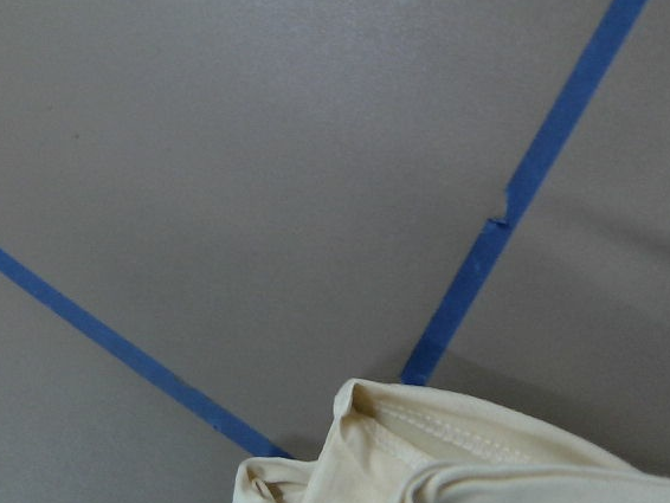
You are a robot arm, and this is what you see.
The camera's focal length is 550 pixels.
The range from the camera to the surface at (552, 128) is 188 millimetres.
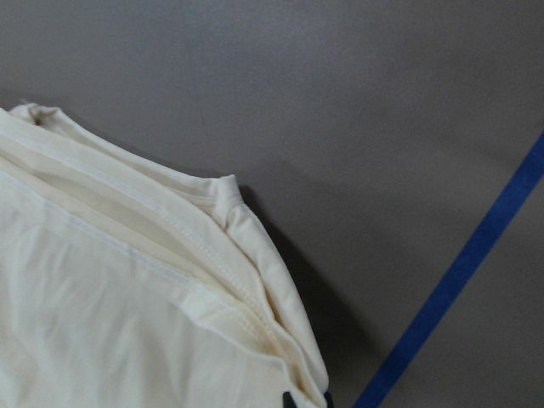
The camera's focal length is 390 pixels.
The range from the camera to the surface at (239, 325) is 194 millimetres.
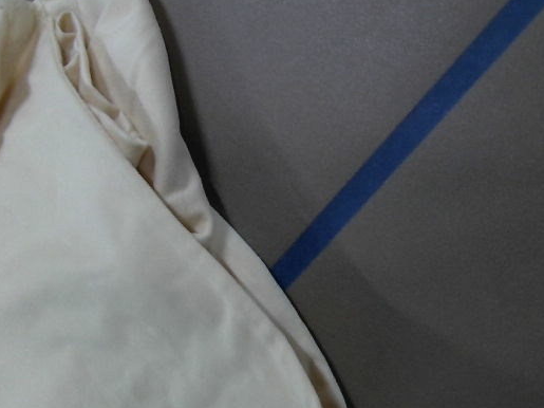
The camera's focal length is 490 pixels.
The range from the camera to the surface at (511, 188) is 154 millimetres.
